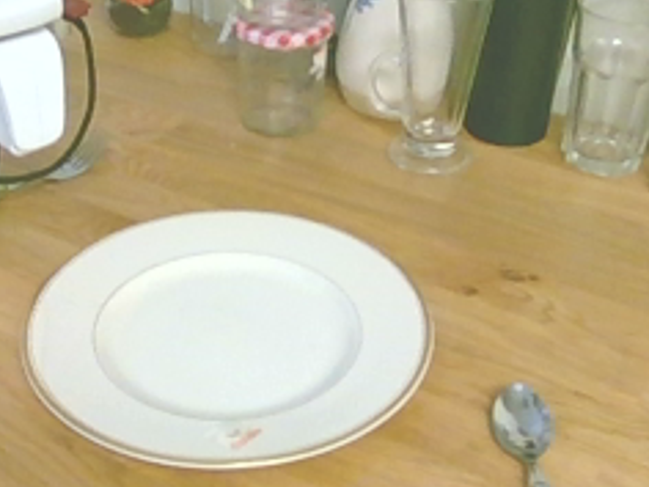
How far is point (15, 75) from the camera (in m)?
0.666
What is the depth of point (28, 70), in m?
0.671
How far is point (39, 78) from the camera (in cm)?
67.8
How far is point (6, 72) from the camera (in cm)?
66.2
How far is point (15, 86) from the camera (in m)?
0.668
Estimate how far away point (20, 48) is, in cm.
66.7
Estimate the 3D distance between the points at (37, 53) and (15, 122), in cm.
4.5
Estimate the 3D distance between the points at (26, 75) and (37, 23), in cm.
3.2
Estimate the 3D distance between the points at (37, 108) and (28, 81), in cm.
1.9
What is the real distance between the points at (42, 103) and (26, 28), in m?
0.047
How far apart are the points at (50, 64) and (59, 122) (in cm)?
3.9
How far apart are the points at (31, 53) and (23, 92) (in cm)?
2.4
